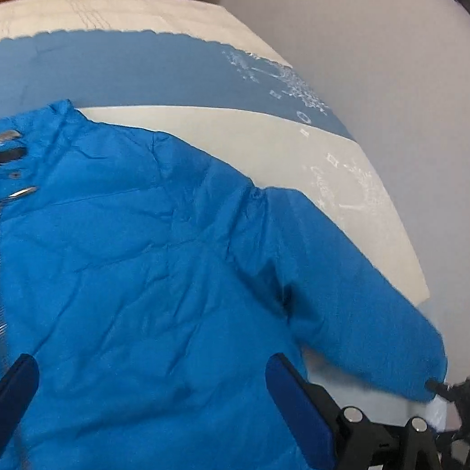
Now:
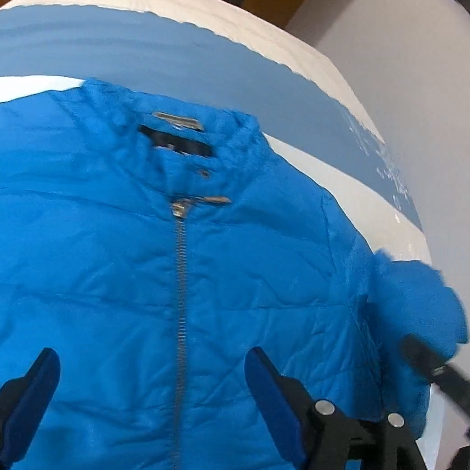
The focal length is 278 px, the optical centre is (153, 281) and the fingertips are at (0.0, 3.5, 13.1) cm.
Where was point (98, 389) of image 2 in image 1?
out of view
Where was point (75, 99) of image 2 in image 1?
out of view
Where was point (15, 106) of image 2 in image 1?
out of view
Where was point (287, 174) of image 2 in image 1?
[106, 137]
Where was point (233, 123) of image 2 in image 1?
[50, 115]
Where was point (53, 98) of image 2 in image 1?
out of view
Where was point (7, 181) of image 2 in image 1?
out of view
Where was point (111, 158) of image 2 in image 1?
out of view
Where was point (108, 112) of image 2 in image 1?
out of view
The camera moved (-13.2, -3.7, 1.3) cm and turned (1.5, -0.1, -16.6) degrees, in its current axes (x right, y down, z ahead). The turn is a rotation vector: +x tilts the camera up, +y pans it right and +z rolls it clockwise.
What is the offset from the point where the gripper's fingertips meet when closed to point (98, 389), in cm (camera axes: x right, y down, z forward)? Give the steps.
Same point in image 1: out of view, so can't triangulate
Depth ≈ 14.0 cm
Right of the camera ≈ -3.0 cm
Down from the camera ≈ 5.8 cm
Offset = (right, down, depth) − fingertips = (-3.0, 5.8, 14.0) − (0.0, 3.5, 13.1) = (-3.0, 2.3, 0.9) cm
Would the fingertips close on that exact spot? no
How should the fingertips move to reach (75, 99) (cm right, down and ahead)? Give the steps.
Same point in image 1: out of view, so can't triangulate
Depth ≈ 17.7 cm
Right of the camera ≈ -6.1 cm
Down from the camera ≈ -14.2 cm
Offset = (right, down, depth) − fingertips = (-6.1, -14.2, 17.7) − (0.0, 3.5, 13.1) = (-6.1, -17.7, 4.6) cm
Would the fingertips close on that exact spot? no
